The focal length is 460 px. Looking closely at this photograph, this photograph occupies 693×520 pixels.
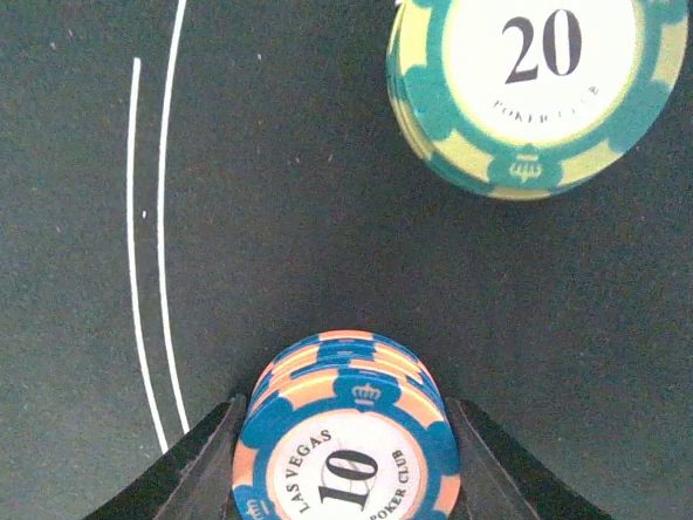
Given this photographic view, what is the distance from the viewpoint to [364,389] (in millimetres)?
75

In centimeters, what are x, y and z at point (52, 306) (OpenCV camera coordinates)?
(-5.8, 0.9, 8.8)

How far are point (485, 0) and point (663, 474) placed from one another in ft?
0.340

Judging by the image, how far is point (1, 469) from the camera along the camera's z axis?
96mm

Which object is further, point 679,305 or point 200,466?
point 679,305

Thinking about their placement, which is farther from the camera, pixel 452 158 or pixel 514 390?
pixel 514 390

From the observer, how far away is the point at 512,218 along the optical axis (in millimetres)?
87

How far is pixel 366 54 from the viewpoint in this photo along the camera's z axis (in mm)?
79

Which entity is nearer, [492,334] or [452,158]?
[452,158]

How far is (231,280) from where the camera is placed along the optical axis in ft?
0.288

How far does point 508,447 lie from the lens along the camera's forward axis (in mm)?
69

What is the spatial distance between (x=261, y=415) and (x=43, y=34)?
0.075 meters

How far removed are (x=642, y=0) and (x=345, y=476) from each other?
0.084 m

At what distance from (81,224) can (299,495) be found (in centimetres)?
6.4

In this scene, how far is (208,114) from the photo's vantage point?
81mm

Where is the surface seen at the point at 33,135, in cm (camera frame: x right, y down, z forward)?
(-5.7, -2.3, 8.1)

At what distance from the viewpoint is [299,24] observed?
0.256ft

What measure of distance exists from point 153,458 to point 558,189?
0.311 feet

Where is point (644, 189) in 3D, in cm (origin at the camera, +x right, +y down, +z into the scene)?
(5.5, -1.3, 8.6)

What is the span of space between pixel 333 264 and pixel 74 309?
0.170 feet

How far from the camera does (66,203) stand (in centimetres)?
8.3
